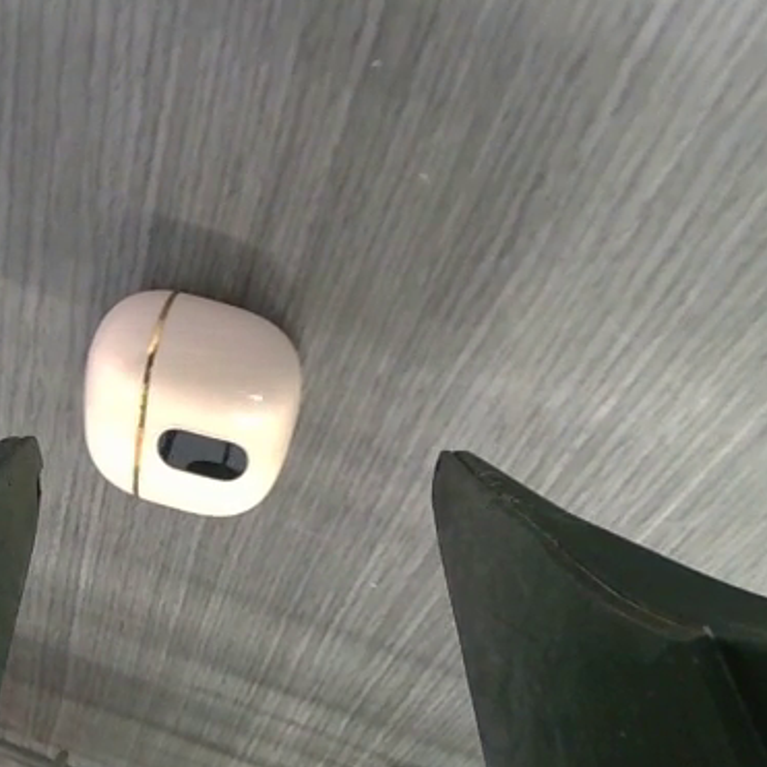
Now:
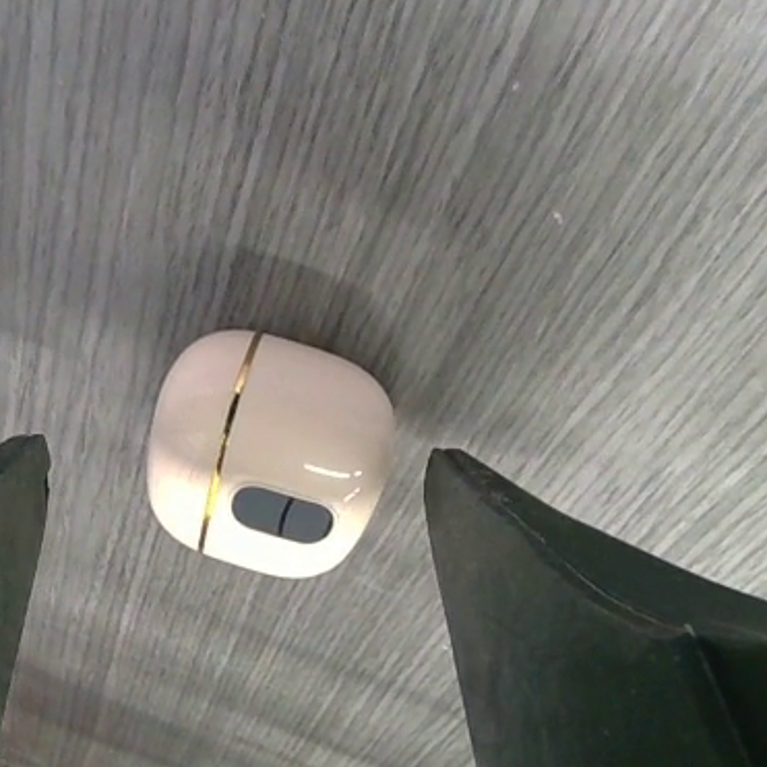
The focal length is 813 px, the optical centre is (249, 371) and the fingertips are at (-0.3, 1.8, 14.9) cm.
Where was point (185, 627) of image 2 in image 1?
[138, 579]
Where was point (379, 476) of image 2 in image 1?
[289, 417]
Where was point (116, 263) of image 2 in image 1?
[49, 235]
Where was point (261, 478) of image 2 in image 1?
[183, 421]
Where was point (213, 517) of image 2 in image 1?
[143, 461]
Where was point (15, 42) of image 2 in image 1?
out of view
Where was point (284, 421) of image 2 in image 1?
[202, 370]
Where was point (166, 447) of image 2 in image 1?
[96, 397]
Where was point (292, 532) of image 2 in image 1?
[214, 471]
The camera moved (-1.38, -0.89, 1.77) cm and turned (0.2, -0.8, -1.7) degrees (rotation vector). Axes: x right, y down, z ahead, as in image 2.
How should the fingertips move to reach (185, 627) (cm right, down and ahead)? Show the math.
Match in image 1: (138, 579)
Lens distortion: small
With the camera's turn undone = (138, 579) rotated by (-0.2, 0.8, 1.7) degrees = (143, 578)
Parallax in y = 578 − 627 = -49 px
Pixels from centre = 578 − 371 = 207 px
Depth = (focal length × move down − pixels from centre × move ahead) ÷ parallax = (813 × (-0.89) − 207 × 1.77) ÷ (-49) = (-723.57 − 366.39) ÷ (-49) = -1089.96 ÷ (-49) = 22.2 cm
Right of the camera = (x − centre x) × depth ÷ focal length = (185 − 249) × 22.2 ÷ 813 = -1.7 cm
Down from the camera = (y − centre y) × depth ÷ focal length = (627 − 371) × 22.2 ÷ 813 = 7.0 cm
From the fingertips = (right, down, depth) − fingertips = (-1.7, 7.0, 22.2) − (-0.3, 1.8, 14.9) = (-1.4, 5.2, 7.3) cm
Is that point where the fingertips would close? no
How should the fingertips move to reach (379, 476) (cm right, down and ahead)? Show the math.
Match in image 1: (289, 417)
Lens distortion: small
With the camera's turn undone = (289, 417) rotated by (-0.2, 0.8, 1.7) degrees = (299, 421)
Parallax in x = 299 − 379 = -80 px
Pixels from centre = 299 − 249 = 50 px
Depth = (focal length × move right − pixels from centre × move ahead) ÷ parallax = (813 × (-1.38) − 50 × 1.77) ÷ (-80) = (-1121.94 − 88.5) ÷ (-80) = -1210.44 ÷ (-80) = 15.1 cm
Right of the camera = (x − centre x) × depth ÷ focal length = (379 − 249) × 15.1 ÷ 813 = 2.4 cm
Down from the camera = (y − centre y) × depth ÷ focal length = (476 − 371) × 15.1 ÷ 813 = 2.0 cm
From the fingertips = (right, down, depth) − fingertips = (2.4, 2.0, 15.1) − (-0.3, 1.8, 14.9) = (2.7, 0.2, 0.2) cm
Is that point where the fingertips would close? maybe
